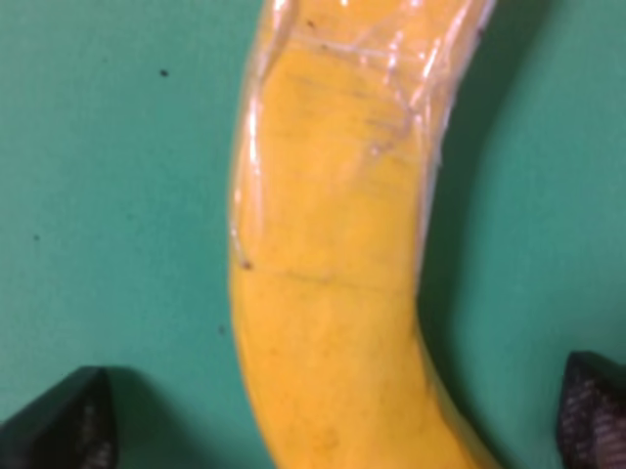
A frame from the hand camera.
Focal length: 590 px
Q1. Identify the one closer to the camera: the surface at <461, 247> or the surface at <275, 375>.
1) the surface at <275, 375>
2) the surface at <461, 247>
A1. 1)

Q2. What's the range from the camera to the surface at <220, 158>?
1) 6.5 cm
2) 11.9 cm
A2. 2)

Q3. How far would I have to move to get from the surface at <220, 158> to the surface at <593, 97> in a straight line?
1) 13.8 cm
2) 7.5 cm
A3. 2)

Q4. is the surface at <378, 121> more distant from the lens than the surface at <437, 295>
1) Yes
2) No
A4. 2)

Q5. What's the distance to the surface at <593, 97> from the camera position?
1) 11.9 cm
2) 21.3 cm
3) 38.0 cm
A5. 1)

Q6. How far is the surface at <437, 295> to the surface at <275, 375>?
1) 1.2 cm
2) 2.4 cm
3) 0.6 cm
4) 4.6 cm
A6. 4)

